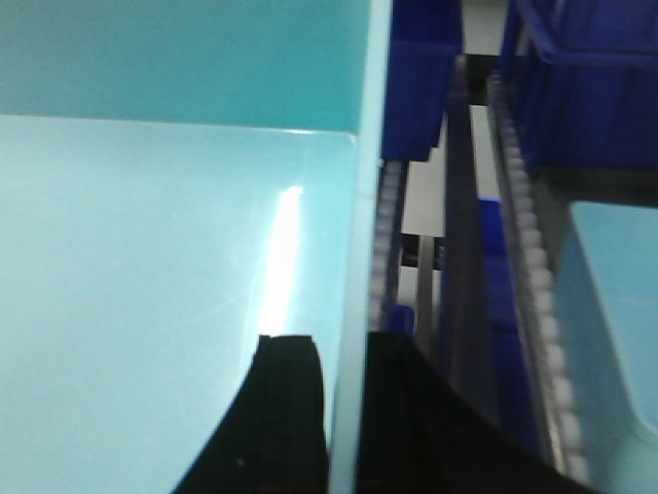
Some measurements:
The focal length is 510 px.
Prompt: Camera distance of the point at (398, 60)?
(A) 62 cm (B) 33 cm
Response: A

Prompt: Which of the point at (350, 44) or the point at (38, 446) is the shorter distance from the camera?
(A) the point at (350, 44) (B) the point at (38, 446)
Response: B

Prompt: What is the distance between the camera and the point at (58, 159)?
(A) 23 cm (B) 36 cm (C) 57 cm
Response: A

